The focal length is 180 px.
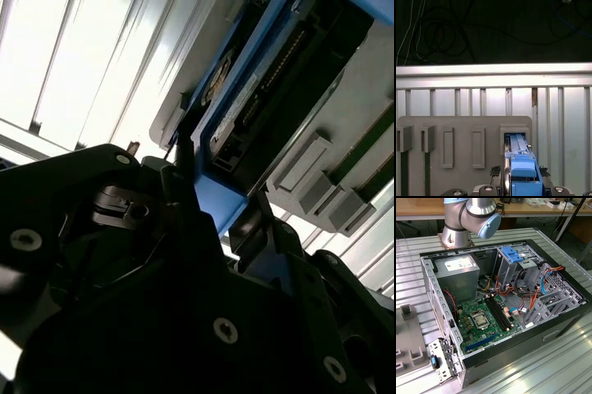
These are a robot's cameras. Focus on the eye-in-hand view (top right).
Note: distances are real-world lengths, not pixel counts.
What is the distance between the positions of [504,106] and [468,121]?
60 millimetres

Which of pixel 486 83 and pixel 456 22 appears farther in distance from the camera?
pixel 456 22

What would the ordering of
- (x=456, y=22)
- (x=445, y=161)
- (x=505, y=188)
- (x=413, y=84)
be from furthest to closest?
(x=456, y=22) > (x=413, y=84) > (x=445, y=161) > (x=505, y=188)

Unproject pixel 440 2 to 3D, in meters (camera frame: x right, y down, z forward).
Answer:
(-0.331, -0.593, 1.153)

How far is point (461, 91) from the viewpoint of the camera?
28.5cm

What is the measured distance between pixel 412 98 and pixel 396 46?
1.084 meters

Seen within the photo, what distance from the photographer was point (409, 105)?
0.291 m

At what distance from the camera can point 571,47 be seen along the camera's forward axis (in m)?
1.074

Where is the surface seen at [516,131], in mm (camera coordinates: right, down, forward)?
(30, 43, 237)

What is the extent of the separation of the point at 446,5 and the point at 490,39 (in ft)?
1.157

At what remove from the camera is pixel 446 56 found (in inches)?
45.24

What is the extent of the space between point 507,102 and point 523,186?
0.172 meters

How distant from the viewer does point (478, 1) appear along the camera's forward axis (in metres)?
1.122

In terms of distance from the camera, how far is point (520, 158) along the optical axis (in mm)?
135

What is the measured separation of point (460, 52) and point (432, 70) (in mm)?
889

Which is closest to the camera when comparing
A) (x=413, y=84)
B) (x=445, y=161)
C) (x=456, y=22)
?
(x=445, y=161)

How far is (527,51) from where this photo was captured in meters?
1.096

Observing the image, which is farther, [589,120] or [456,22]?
[456,22]

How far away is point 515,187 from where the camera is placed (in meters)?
0.119

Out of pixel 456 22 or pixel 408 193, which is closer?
pixel 408 193

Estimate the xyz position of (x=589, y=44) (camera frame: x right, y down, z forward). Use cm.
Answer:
(57.3, -31.8, 106.6)

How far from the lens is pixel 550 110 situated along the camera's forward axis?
27.6 cm

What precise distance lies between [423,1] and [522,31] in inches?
25.92
